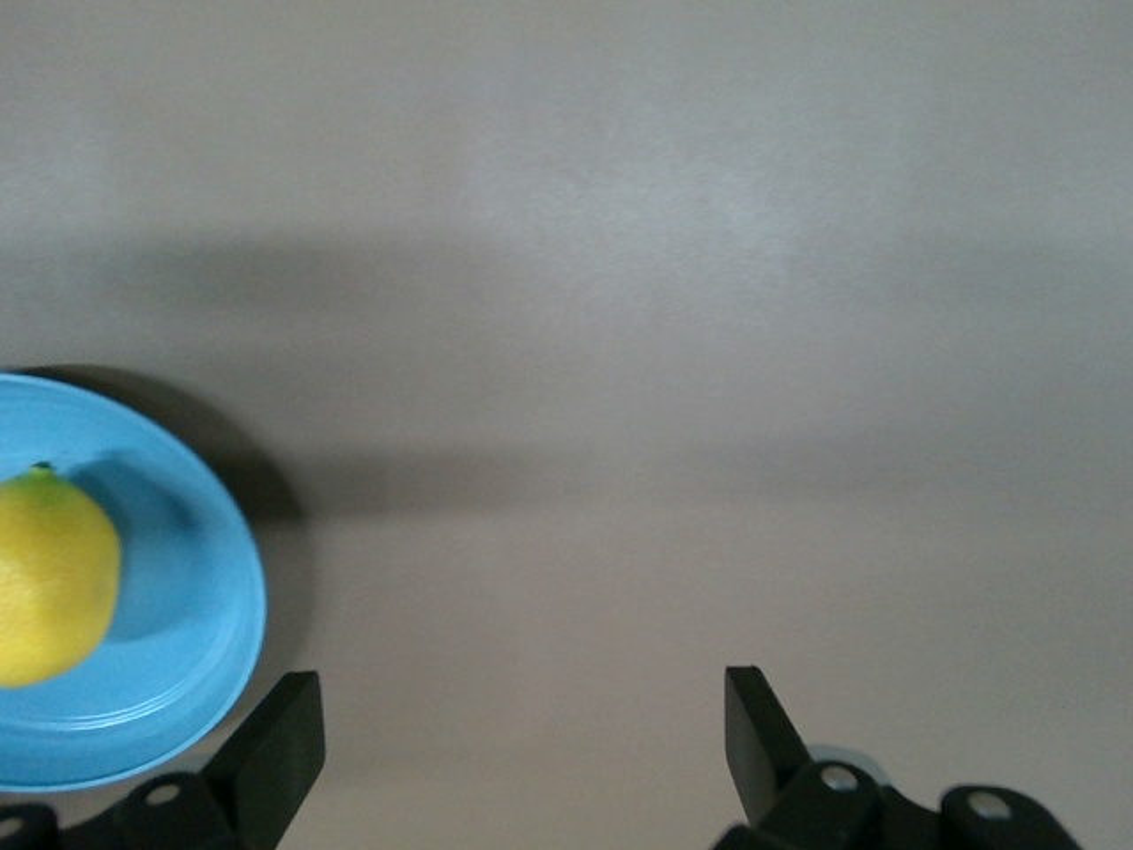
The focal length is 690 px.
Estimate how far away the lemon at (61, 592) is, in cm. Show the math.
True size ≈ 8.0 cm
Endpoints: (61, 477), (61, 673)
Size in pixels = 673 − 477 = 196 px
Depth = focal length × true size / size in pixels = 690 × 8.0 / 196 = 28.2 cm
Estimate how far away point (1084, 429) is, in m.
0.365
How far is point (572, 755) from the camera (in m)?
0.379
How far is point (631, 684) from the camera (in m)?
0.372
